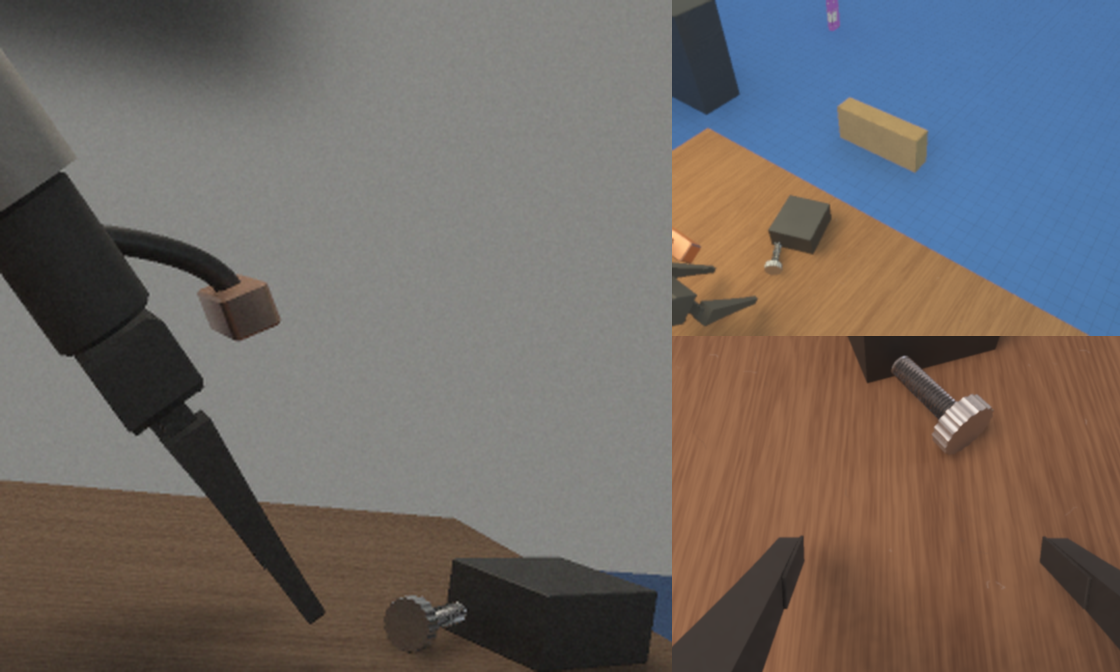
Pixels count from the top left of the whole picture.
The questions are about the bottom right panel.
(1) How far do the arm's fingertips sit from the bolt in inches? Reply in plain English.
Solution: About 2.3 inches straight-line.
